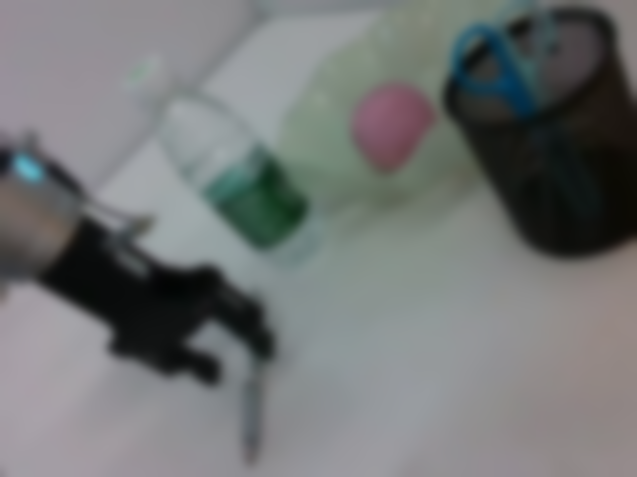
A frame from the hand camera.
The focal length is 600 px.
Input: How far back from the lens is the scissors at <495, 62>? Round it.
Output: 13 inches
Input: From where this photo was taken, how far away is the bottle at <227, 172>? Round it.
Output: 16 inches
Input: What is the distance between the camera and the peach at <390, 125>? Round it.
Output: 17 inches
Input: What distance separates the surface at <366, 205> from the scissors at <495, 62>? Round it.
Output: 7 inches
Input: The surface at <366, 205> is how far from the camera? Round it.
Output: 18 inches
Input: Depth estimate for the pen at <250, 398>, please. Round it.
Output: 15 inches
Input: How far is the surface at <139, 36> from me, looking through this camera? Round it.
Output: 33 inches
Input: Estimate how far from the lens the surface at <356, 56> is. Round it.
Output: 21 inches
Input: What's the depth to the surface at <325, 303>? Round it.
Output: 16 inches
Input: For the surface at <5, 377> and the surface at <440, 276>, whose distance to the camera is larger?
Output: the surface at <5, 377>
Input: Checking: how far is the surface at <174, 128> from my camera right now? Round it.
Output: 16 inches
